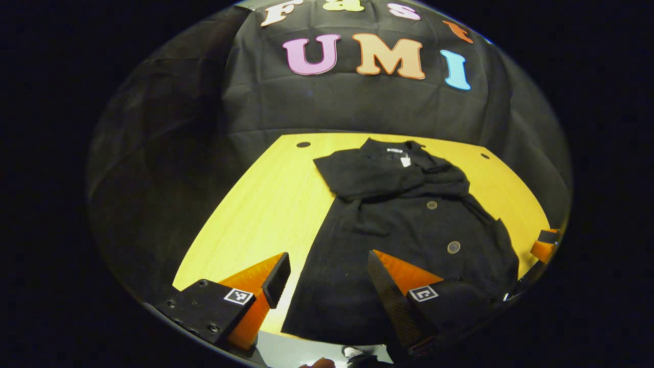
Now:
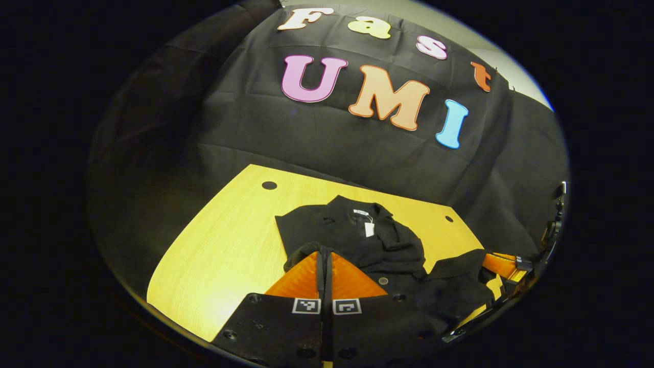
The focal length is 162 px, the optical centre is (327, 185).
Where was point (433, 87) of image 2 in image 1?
[423, 42]
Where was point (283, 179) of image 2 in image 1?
[316, 138]
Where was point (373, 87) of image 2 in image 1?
[370, 49]
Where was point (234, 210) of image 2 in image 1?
[276, 166]
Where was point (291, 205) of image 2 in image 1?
[327, 153]
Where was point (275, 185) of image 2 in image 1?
[308, 143]
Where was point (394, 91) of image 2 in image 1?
[391, 49]
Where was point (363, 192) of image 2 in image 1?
[394, 137]
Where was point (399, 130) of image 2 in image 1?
[409, 80]
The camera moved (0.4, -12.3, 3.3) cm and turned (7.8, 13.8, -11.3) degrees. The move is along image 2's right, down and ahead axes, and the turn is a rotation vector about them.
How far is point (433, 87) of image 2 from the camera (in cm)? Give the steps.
Same point in image 1: (423, 42)
Lens distortion: too large to triangulate
Estimated depth ≈ 51.6 cm
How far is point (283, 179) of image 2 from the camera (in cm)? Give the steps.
Same point in image 1: (316, 138)
Lens distortion: too large to triangulate
Estimated depth ≈ 61.6 cm
